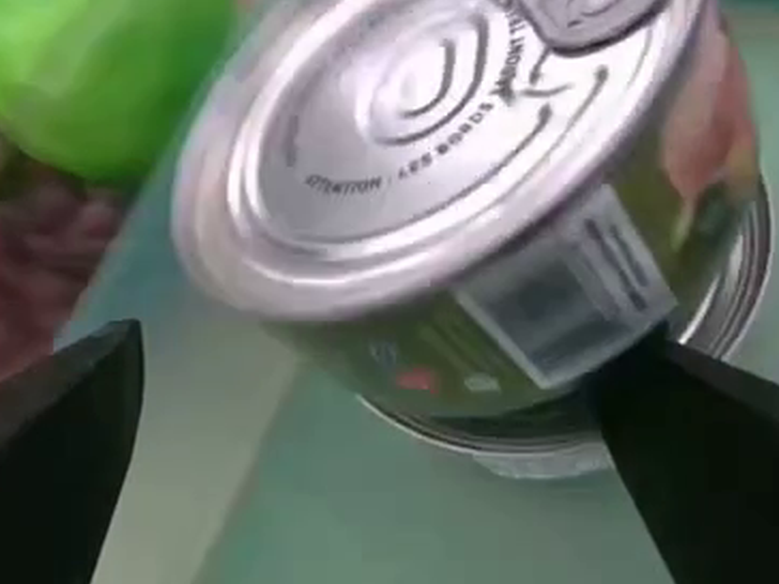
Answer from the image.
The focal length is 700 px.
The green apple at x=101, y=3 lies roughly 11.7 cm from the fingertips.
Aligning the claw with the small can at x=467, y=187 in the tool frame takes 1.0 cm right and 3.2 cm up.
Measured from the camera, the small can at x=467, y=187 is 8.2 cm away.
